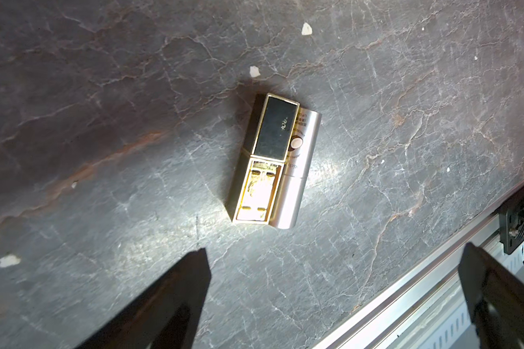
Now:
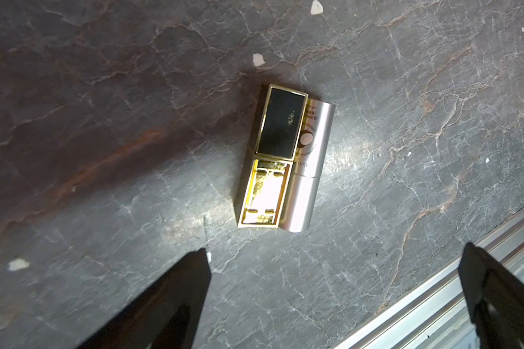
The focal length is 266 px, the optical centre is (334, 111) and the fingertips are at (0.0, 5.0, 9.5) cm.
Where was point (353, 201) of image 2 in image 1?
[333, 204]
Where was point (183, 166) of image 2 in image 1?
[180, 166]
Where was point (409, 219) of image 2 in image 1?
[382, 222]
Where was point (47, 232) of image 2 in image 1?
[42, 228]
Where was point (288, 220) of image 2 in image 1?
[277, 218]
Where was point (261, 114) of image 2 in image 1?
[258, 119]
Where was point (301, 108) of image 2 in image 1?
[293, 115]
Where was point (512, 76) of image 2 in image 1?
[467, 96]
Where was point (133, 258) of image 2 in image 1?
[125, 256]
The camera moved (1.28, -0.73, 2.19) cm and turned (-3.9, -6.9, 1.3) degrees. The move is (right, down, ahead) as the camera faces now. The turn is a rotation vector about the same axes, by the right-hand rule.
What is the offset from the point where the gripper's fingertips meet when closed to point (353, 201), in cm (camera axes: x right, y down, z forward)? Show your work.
Same point in image 1: (333, 204)
Lens distortion: small
Corrected for the turn = (333, 204) rotated by (3.9, 6.9, -1.3) degrees = (367, 184)
Disparity in y = 184 − 201 = -17 px
Pixels from centre = 184 − 111 = 73 px
Depth = (focal length × move down − pixels from centre × move ahead) / disparity = (266 × (-0.73) − 73 × 2.19) / (-17) = (-194.18 − 159.87) / (-17) = -354.05 / (-17) = 20.8 cm
Right of the camera ≈ 1.5 cm
Down from the camera ≈ 6.6 cm
From the fingertips = (right, down, depth) − fingertips = (1.5, 6.6, 20.8) − (0.0, 5.0, 9.5) = (1.5, 1.6, 11.3) cm
Between the fingers? no
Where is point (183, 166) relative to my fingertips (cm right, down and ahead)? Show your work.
Same point in image 1: (180, 166)
Lens distortion: small
Corrected for the turn = (180, 166) rotated by (3.9, 6.9, -1.3) degrees = (223, 148)
Disparity in x = 223 − 183 = 40 px
Pixels from centre = 223 − 334 = -111 px
Depth = (focal length × move right − pixels from centre × move ahead) / disparity = (266 × 1.28 − (-111) × 2.19) / 40 = (340.48 − (-243.09)) / 40 = 583.57 / 40 = 14.6 cm
Right of the camera ≈ -8.3 cm
Down from the camera ≈ 2.8 cm
From the fingertips = (right, down, depth) − fingertips = (-8.3, 2.8, 14.6) − (0.0, 5.0, 9.5) = (-8.3, -2.2, 5.1) cm
Between the fingers? no
